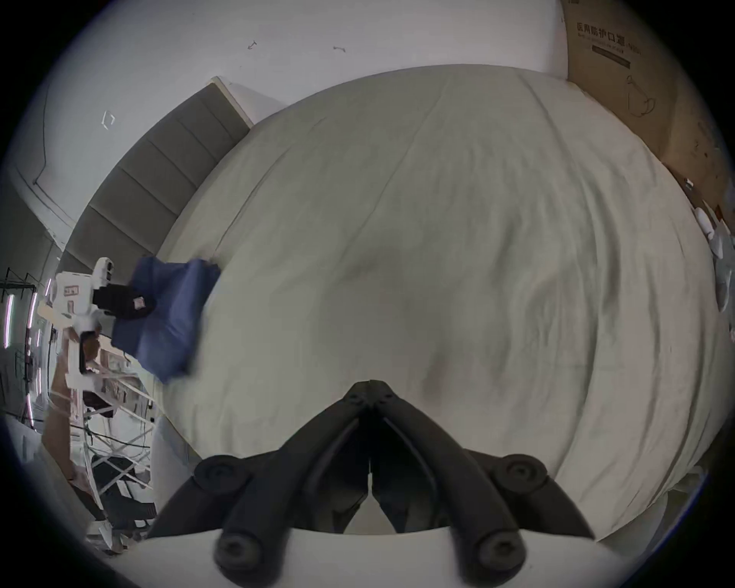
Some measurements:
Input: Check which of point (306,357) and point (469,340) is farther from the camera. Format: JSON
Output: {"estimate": "point (306,357)"}
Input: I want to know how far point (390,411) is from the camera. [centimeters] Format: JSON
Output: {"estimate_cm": 7.3}
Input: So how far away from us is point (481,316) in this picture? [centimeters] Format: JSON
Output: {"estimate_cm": 13.8}
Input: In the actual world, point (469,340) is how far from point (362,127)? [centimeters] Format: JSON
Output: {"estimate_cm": 37.8}
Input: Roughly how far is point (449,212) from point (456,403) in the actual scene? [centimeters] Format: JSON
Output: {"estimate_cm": 15.7}
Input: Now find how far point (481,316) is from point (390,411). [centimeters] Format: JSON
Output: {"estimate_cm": 10.0}
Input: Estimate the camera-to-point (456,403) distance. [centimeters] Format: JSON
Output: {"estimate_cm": 12.2}
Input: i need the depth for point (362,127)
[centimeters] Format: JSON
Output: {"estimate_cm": 31.0}
